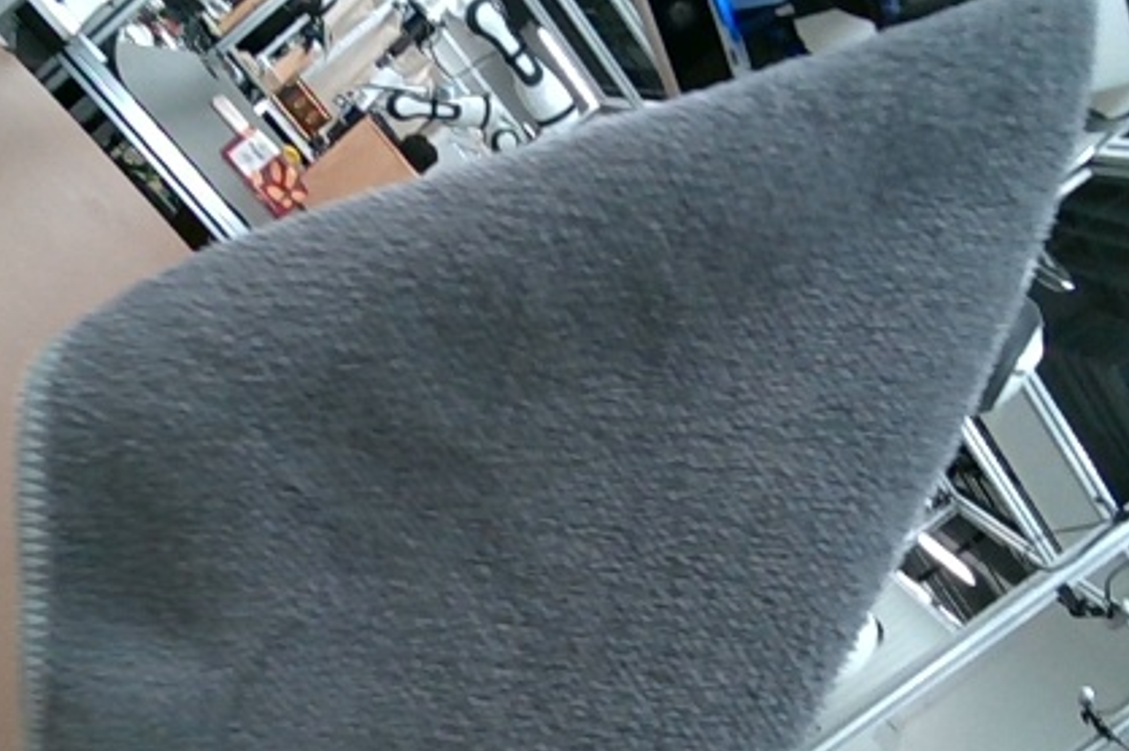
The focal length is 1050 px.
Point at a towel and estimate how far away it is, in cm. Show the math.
Location: (471, 511)
Edge pixels: (202, 254), (875, 588)
Size in pixels = √((875 - 202)² + (588 - 254)²) = 751 px
True size ≈ 13.6 cm
Depth = focal length × true size / size in pixels = 1050 × 13.6 / 751 = 19.0 cm
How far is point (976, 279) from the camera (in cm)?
19.1
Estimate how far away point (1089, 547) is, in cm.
193.9
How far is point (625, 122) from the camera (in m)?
0.189
